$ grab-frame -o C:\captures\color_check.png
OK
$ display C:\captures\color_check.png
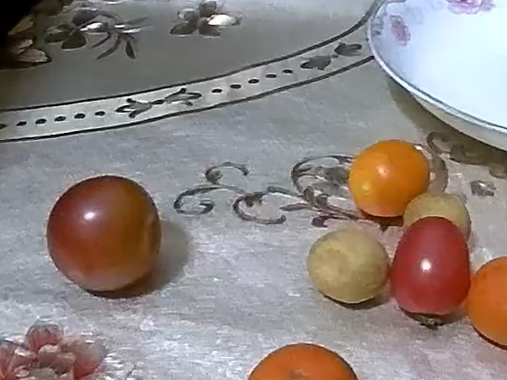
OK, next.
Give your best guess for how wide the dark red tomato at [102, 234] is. 4.1 cm.
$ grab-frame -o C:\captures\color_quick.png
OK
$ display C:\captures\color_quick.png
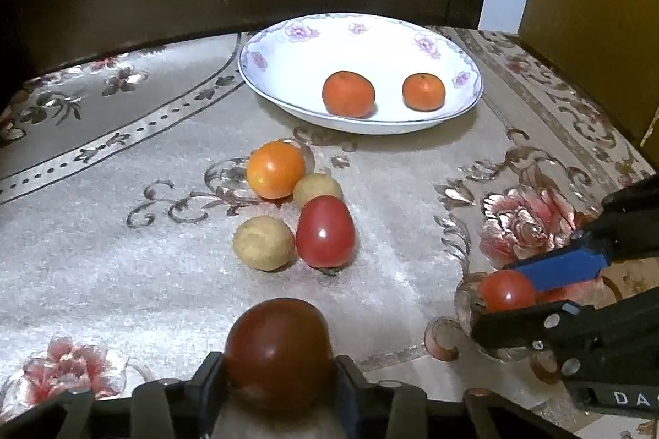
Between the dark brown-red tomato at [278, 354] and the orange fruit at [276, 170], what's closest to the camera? The dark brown-red tomato.
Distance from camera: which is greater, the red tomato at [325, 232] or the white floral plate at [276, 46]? The white floral plate.
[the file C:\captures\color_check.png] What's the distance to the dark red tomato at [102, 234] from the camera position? 22.6 cm.
